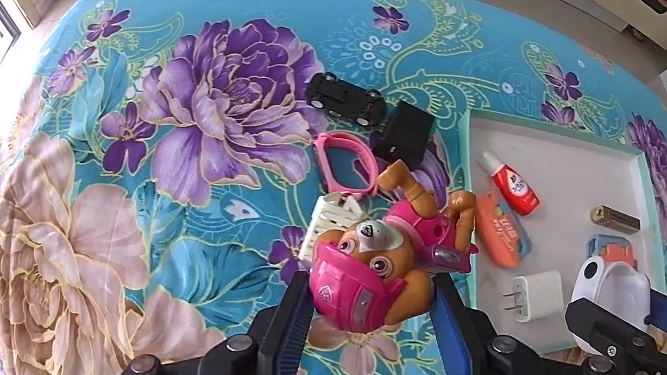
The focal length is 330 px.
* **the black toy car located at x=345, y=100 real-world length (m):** 0.075
